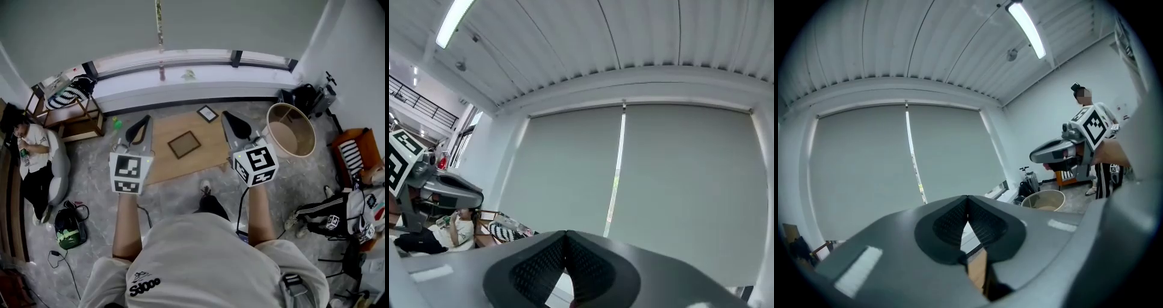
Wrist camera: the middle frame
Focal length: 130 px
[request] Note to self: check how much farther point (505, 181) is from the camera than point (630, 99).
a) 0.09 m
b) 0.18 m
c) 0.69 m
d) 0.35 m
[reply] d)
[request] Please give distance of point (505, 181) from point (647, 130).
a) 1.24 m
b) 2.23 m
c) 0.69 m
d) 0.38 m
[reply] b)
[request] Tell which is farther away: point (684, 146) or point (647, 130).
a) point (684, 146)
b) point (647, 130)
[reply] b)
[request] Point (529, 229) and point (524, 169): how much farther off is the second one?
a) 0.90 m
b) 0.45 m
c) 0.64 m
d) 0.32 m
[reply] b)
